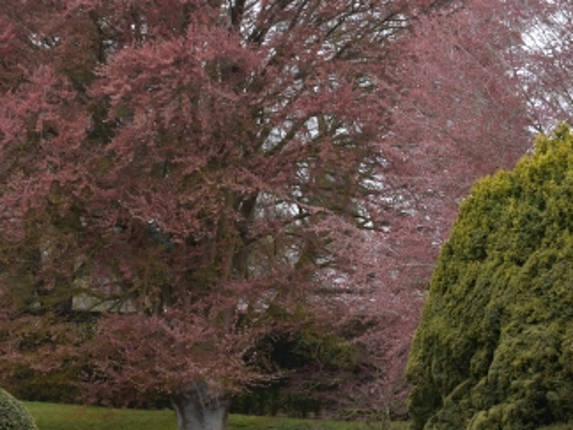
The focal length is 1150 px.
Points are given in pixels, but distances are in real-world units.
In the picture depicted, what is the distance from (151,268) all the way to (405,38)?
7484mm

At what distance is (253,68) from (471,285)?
34.9 ft

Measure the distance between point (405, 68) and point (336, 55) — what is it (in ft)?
15.3

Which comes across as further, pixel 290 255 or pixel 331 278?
pixel 290 255

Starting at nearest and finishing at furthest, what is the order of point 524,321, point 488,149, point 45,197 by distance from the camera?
point 524,321 < point 488,149 < point 45,197

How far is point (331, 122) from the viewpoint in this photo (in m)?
27.6

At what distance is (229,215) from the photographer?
25274 mm

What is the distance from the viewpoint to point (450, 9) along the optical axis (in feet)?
83.1

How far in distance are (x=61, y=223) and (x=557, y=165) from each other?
14095mm

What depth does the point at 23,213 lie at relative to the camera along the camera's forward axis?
955 inches

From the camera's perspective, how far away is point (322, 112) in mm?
25478

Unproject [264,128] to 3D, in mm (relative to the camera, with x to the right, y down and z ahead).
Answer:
(-514, -1990, 26499)

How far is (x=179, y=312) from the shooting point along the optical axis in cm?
2453

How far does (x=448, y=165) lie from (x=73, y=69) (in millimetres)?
9929

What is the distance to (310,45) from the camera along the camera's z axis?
26094mm

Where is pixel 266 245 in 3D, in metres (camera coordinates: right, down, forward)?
(-0.49, 0.72, 27.50)

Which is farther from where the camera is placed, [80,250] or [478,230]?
[80,250]

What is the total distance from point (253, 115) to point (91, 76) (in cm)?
408

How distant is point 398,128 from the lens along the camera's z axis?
75.9 feet

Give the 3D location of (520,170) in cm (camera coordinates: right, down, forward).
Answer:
(313, -59, 1570)

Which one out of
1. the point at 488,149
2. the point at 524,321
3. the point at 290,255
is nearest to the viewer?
the point at 524,321

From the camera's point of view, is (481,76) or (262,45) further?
(262,45)

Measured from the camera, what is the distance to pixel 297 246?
28044 mm
